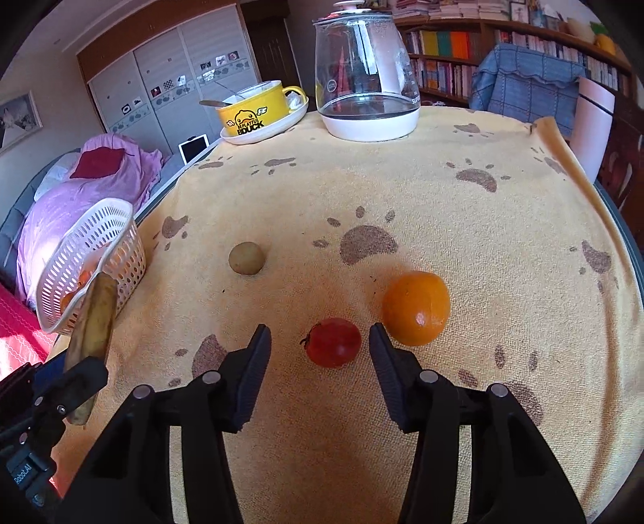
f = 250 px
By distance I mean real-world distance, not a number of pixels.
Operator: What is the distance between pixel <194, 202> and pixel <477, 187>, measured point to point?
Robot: 335mm
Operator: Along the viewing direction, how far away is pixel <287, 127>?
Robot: 380mm
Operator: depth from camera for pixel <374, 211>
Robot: 208mm
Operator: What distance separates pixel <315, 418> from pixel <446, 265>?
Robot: 132mm
